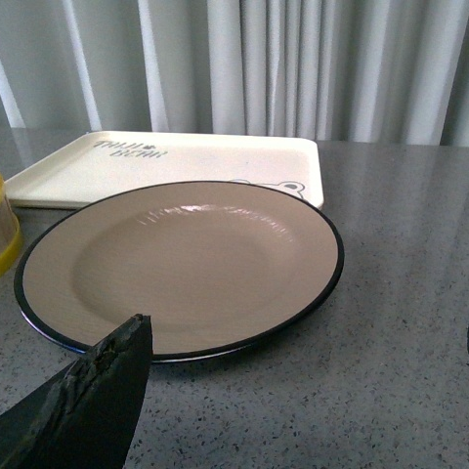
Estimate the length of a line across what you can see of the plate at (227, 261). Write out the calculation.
True span ≈ 21.0 cm
Edge pixels: (15, 285), (343, 258)
Span in the image = √((343 - 15)² + (285 - 258)²) = 329 px
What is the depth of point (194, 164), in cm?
57.2
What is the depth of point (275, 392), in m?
0.23
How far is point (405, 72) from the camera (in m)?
0.66
